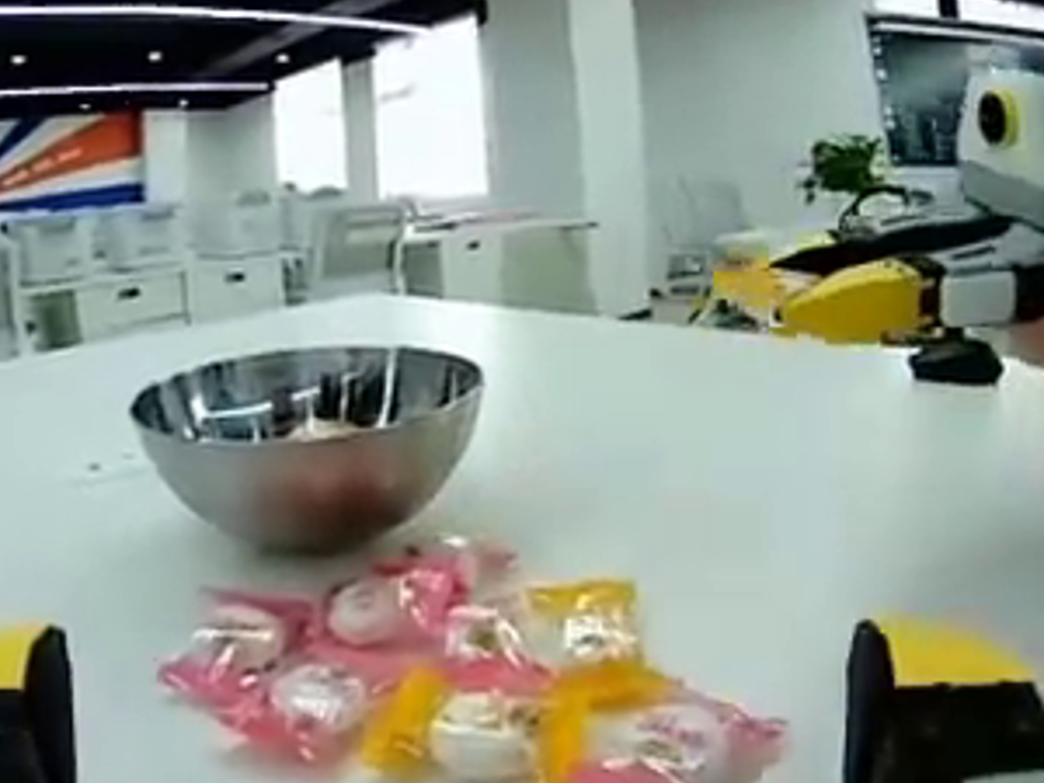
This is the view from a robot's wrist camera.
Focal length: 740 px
[request] To end up at the monitor near (927, 60), should the shiny steel bowl near (314, 447) be nudged left or right?
[reply] Right
[request] Relative to the photo, should the shiny steel bowl near (314, 447) be pushed down or up so it arrives at the monitor near (927, 60)?
[reply] Up
[request] With the gripper fingers opening to 340 mm, is the shiny steel bowl near (314, 447) too wide to fit between them? (Y/N)
[reply] N
[request] Quick one: is the monitor near (927, 60) farther from the lens than the shiny steel bowl near (314, 447), or closer?
[reply] Farther
